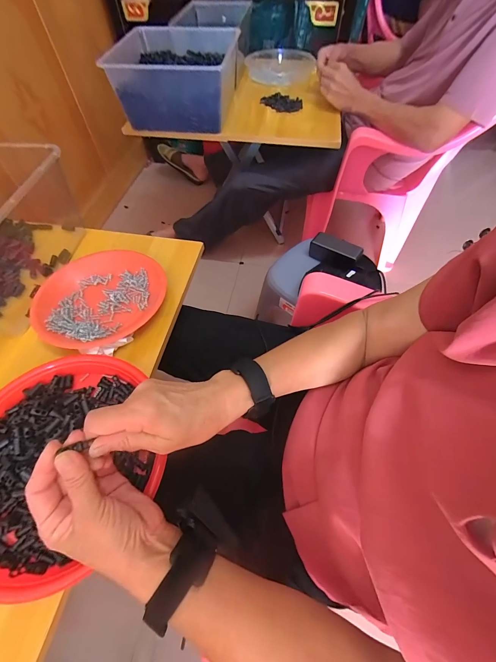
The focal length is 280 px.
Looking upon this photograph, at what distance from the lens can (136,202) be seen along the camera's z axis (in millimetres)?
1481

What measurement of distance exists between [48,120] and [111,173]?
28.3cm

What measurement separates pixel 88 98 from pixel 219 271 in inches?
33.67

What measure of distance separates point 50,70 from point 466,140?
1370 millimetres

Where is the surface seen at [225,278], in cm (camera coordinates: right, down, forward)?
(-8.8, -20.5, 110.8)

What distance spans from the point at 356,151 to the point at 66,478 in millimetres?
949

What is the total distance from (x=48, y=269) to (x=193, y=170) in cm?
124.8

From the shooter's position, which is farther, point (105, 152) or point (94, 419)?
point (105, 152)

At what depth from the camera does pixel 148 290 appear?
46.7 centimetres

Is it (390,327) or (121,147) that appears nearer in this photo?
(390,327)

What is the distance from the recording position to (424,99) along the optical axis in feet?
2.427

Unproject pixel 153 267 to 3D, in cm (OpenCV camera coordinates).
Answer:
(-15.7, -10.5, 47.0)

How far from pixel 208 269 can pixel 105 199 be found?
768 millimetres

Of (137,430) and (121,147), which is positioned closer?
(137,430)

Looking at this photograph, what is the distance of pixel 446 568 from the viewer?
18.0 cm

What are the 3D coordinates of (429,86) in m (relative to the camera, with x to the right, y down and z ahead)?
(0.471, -0.633, 0.735)

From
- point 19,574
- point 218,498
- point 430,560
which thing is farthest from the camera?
point 218,498

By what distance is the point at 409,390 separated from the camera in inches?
9.58

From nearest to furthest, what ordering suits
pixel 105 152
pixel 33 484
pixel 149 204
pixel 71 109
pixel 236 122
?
pixel 33 484, pixel 236 122, pixel 71 109, pixel 105 152, pixel 149 204

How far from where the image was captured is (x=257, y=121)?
1.030 meters

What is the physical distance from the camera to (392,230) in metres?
1.062

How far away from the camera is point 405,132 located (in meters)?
0.741

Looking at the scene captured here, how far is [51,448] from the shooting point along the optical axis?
0.230m
